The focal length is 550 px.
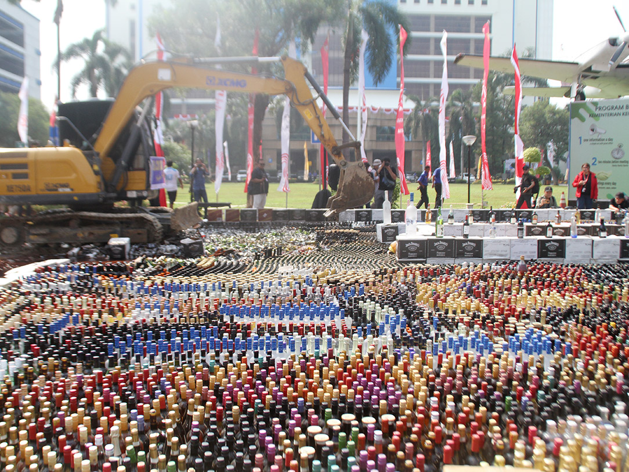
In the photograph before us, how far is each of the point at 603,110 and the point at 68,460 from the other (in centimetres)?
1932

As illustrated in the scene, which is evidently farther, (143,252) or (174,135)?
(174,135)

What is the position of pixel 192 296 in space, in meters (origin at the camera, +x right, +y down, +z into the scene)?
(-1.60, 0.79, 7.21)

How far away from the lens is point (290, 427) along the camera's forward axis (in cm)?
355

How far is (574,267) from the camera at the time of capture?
9621mm

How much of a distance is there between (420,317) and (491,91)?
55185 millimetres

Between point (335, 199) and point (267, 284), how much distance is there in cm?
617

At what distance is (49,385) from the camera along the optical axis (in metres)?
4.23

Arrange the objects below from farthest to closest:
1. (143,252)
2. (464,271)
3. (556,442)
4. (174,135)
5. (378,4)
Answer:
(174,135) → (378,4) → (143,252) → (464,271) → (556,442)

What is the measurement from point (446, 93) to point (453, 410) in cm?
1885

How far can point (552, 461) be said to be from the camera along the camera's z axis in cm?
306

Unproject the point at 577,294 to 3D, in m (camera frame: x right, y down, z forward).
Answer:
(3.39, 0.75, 7.18)

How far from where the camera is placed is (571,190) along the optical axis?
18324mm

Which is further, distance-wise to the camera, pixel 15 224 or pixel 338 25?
pixel 338 25

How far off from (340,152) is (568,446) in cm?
1059

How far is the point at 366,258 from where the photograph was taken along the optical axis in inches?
433

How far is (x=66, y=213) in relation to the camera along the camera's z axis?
11.7 m

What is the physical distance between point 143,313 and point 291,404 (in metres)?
2.87

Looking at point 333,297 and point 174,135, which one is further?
point 174,135

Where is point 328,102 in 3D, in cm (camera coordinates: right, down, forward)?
(30, -299, 1235)

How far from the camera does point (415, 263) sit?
10363mm

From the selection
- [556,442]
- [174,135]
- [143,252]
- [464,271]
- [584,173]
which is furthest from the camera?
[174,135]

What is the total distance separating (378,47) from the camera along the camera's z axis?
30.3 meters
